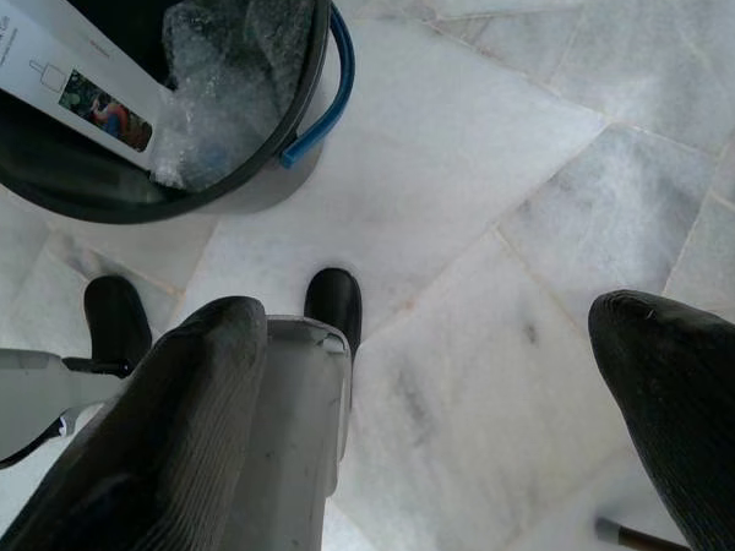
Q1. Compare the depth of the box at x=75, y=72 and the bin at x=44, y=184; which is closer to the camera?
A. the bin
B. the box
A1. A.

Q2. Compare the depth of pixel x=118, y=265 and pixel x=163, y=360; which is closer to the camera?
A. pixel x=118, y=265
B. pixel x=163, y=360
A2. B.

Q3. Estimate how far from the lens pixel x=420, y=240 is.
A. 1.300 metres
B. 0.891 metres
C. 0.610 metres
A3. C.

